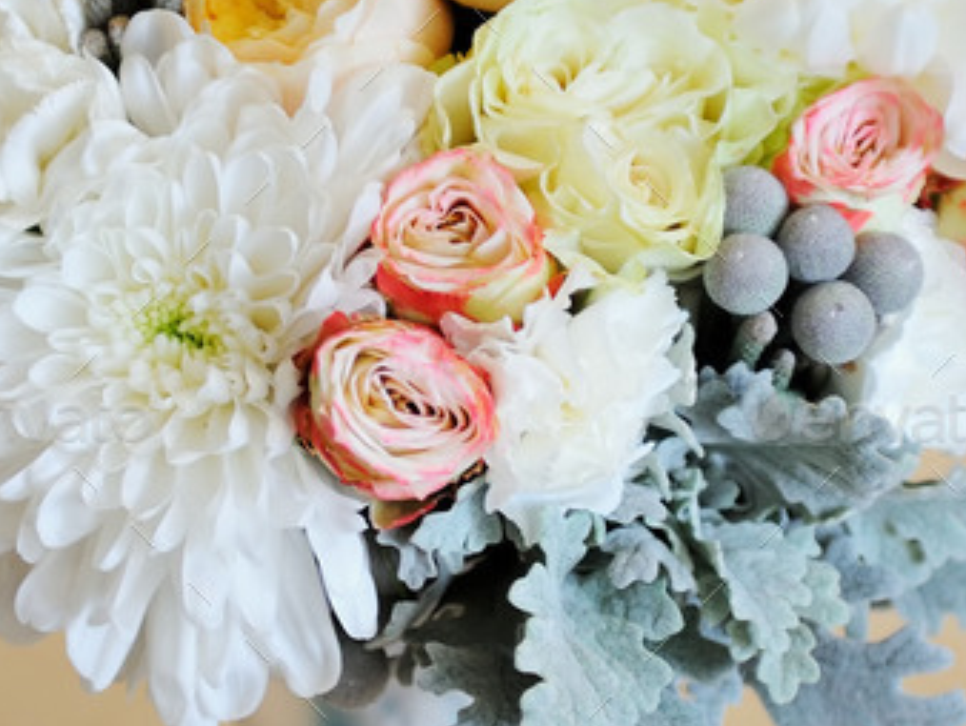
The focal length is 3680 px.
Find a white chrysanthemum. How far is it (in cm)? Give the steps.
Location: (158, 387)
Edge pixels: (101, 684), (227, 55)
Apparent size = √((227 − 101)² + (684 − 55)²) = 641 px
Actual size ≈ 11.6 cm
Distance = focal length × actual size / apparent size = 3680 × 11.6 / 641 = 66.6 cm
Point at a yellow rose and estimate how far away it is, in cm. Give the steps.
Location: (615, 118)
Edge pixels: (470, 55), (744, 161)
Apparent size = √((744 − 470)² + (161 − 55)²) = 294 px
Actual size ≈ 5.4 cm
Distance = focal length × actual size / apparent size = 3680 × 5.4 / 294 = 67.6 cm
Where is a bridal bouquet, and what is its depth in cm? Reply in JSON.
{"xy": [493, 218], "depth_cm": 66.2}
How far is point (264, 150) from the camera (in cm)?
66.0
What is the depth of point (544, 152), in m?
0.672
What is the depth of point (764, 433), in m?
0.682
